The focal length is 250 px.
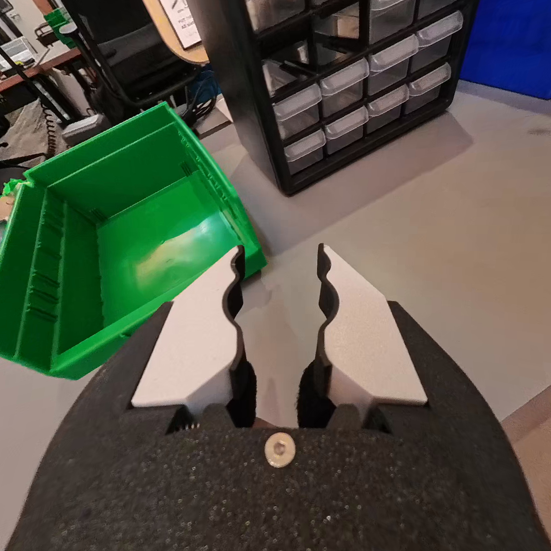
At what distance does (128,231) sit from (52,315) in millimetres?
177

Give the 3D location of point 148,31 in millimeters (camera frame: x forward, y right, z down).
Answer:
(1316, -650, -1258)

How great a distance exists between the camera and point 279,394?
20.4cm

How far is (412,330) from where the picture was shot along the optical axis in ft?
0.27

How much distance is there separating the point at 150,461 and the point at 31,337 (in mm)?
244

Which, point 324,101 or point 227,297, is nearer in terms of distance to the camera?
point 227,297

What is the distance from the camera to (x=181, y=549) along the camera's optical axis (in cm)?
3.9

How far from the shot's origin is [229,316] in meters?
0.09

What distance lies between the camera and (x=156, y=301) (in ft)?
0.74

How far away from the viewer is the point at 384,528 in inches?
1.58

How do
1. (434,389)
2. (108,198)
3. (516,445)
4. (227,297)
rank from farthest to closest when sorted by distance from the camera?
(108,198)
(516,445)
(227,297)
(434,389)

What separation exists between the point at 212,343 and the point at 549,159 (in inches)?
15.08

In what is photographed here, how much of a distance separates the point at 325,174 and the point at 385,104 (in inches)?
4.03

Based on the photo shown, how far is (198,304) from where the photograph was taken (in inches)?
3.67

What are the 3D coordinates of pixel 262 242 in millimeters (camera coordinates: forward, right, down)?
(302, -15, -40)

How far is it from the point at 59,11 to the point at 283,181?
236.7 cm

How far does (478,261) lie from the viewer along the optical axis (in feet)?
0.71

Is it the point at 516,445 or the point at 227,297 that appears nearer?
the point at 227,297

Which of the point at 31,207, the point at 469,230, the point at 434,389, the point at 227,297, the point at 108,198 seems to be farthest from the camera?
the point at 108,198

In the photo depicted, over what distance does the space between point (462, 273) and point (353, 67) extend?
0.768 feet

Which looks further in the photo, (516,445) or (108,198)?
(108,198)

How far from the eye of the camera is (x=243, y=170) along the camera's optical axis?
1.311ft

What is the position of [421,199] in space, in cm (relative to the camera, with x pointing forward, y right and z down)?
(27.2, 16.2, -8.5)
